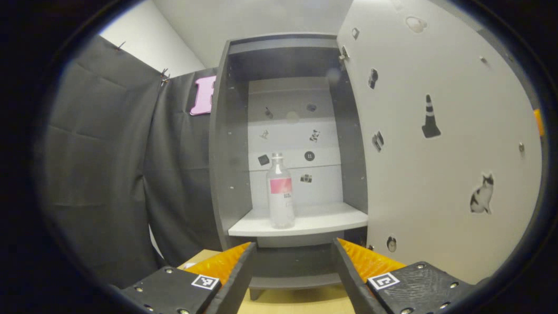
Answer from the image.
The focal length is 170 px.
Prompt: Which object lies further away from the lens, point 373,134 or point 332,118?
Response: Point 332,118 is the more distant one.

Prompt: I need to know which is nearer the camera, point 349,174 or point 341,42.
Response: Point 341,42, by the look of it.

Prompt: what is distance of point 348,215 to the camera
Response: That's 52.3 centimetres.

